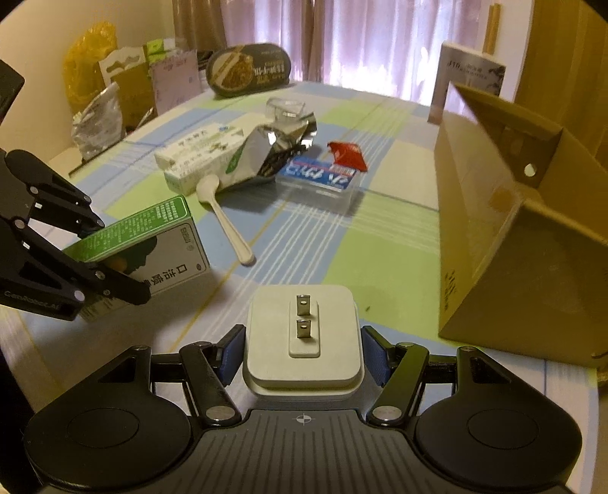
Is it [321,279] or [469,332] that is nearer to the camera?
[469,332]

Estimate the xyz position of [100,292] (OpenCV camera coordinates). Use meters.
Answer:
(-0.124, 0.018, 0.142)

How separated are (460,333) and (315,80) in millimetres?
1546

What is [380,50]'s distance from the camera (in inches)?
44.45

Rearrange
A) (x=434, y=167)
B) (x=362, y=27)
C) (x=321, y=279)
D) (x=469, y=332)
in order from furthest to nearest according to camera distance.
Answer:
(x=362, y=27) → (x=434, y=167) → (x=321, y=279) → (x=469, y=332)

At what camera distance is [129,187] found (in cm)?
33.8

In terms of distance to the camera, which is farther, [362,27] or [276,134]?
[362,27]

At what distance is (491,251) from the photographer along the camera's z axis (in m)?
0.14

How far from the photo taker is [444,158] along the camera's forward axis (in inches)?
12.50

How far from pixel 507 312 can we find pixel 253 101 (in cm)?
61.2

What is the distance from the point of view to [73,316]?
0.12 metres

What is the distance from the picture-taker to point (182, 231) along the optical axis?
17.2cm

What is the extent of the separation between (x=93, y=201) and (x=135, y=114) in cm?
100.8

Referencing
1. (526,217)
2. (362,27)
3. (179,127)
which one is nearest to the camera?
(526,217)

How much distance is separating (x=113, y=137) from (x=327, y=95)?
95.7cm

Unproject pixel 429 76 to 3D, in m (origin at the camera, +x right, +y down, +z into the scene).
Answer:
(0.640, -0.943, 1.106)

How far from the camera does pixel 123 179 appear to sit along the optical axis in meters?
0.35

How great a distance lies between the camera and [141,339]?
194mm

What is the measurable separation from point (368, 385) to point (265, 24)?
1.74m

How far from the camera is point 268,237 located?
27.2 cm

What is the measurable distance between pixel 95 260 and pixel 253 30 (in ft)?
5.62

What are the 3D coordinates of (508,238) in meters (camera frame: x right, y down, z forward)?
(0.108, -0.013, 0.120)

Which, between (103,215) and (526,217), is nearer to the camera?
(526,217)
